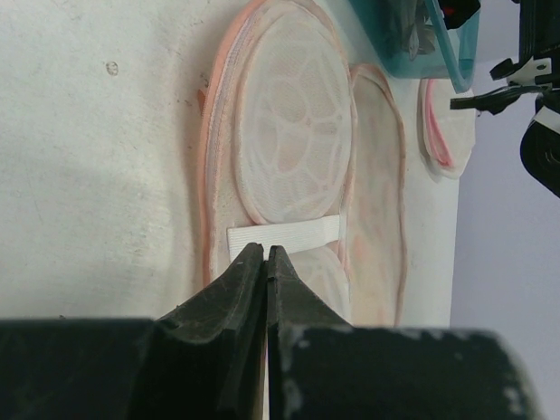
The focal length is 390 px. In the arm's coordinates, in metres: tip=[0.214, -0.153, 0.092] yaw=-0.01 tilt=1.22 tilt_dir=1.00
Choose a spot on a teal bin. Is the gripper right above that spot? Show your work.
Teal bin: at (424, 52)
Going straight down, the gripper lands at: (134, 244)
Error right in the image ≈ 0.296 m
Error up in the image ≈ 0.190 m
Image right, in the arm's axes = (cos(yaw), sin(yaw)) = (cos(-0.01), sin(-0.01)) = (1.000, -0.010)
Image up, in the arm's axes = (-sin(yaw), cos(yaw)) = (0.010, 1.000)
Move = error right × image right + error up × image up = 0.296 × (1.000, -0.010) + 0.190 × (0.010, 1.000) = (0.298, 0.187) m
Target = tip + move = (0.214, -0.153) + (0.298, 0.187) = (0.512, 0.034) m
Distance to move = √(0.298² + 0.187²) = 0.352 m
Lined up (within 0.02 m)? 0.352 ≥ 0.02, so no
